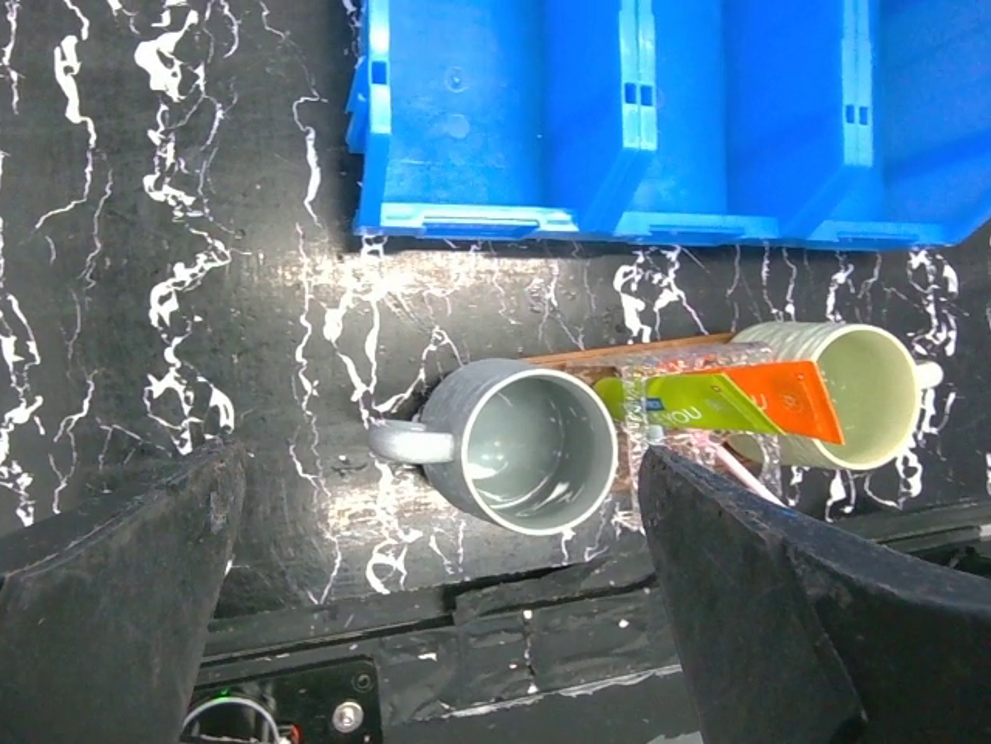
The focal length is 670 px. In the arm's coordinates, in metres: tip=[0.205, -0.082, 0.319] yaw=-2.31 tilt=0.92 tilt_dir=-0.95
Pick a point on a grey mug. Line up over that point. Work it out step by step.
Grey mug: pixel (508, 440)
Where the gripper would land: (323, 411)
Gap right in the image ≈ 0.124 m
Gap up in the image ≈ -0.021 m
Image right, in the arm's axes = (cos(yaw), sin(yaw)) = (cos(-2.31), sin(-2.31)) = (-0.674, -0.739)
Image up, in the arm's axes = (-sin(yaw), cos(yaw)) = (0.739, -0.674)
Move = gap right × image right + gap up × image up = 0.124 × (-0.674, -0.739) + (-0.021) × (0.739, -0.674) = (-0.099, -0.077) m
New position = tip + move = (0.205, -0.082) + (-0.099, -0.077) = (0.106, -0.159) m
Length of the move = √((-0.099)² + (-0.077)²) = 0.125 m
Lined up before moving (within 0.02 m)? 0.125 ≥ 0.02, so no
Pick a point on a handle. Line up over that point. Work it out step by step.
Handle: pixel (404, 442)
Where the gripper would land: (323, 411)
Gap right in the image ≈ 0.033 m
Gap up in the image ≈ -0.013 m
Image right, in the arm's axes = (cos(yaw), sin(yaw)) = (cos(-2.31), sin(-2.31)) = (-0.674, -0.739)
Image up, in the arm's axes = (-sin(yaw), cos(yaw)) = (0.739, -0.674)
Move = gap right × image right + gap up × image up = 0.033 × (-0.674, -0.739) + (-0.013) × (0.739, -0.674) = (-0.032, -0.016) m
New position = tip + move = (0.205, -0.082) + (-0.032, -0.016) = (0.173, -0.098) m
Length of the move = √((-0.032)² + (-0.016)²) = 0.036 m
Lined up before moving (within 0.02 m)? 0.036 ≥ 0.02, so no
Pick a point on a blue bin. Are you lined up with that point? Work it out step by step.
Blue bin: pixel (500, 96)
Where the gripper would land: (323, 411)
Gap right in the image ≈ 0.121 m
Gap up in the image ≈ 0.220 m
Image right, in the arm's axes = (cos(yaw), sin(yaw)) = (cos(-2.31), sin(-2.31)) = (-0.674, -0.739)
Image up, in the arm's axes = (-sin(yaw), cos(yaw)) = (0.739, -0.674)
Move = gap right × image right + gap up × image up = 0.121 × (-0.674, -0.739) + 0.220 × (0.739, -0.674) = (0.081, -0.238) m
New position = tip + move = (0.205, -0.082) + (0.081, -0.238) = (0.286, -0.320) m
Length of the move = √(0.081² + (-0.238)²) = 0.251 m
Lined up (within 0.02 m)? 0.251 ≥ 0.02, so no
